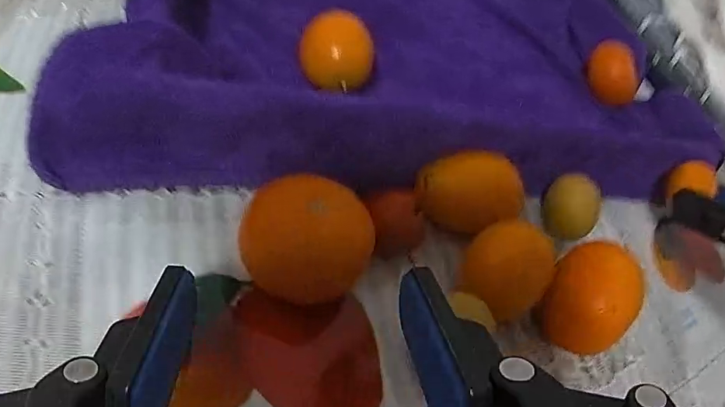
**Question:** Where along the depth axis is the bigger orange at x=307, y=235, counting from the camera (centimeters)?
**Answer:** 12.8

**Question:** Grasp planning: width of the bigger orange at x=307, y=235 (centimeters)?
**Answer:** 3.8

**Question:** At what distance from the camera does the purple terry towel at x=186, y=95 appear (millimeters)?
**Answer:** 139

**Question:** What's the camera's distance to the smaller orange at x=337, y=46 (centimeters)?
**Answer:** 18.7

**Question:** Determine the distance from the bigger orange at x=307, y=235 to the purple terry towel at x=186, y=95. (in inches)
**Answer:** 2.1

